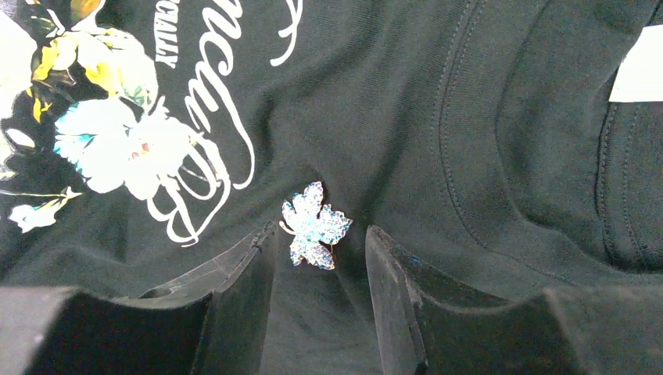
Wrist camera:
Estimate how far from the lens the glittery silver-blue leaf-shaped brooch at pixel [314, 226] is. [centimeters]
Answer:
It's 16.0 cm away.
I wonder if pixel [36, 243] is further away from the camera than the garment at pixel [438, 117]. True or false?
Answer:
True
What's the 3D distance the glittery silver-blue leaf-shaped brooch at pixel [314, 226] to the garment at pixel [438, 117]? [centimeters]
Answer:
Around 7.4 cm, point to point.
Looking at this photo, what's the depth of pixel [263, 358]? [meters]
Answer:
Estimated at 0.204 m.
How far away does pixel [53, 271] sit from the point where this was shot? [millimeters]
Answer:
It's about 168 mm away.
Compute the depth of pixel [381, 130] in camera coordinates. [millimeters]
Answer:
About 147 mm from the camera.
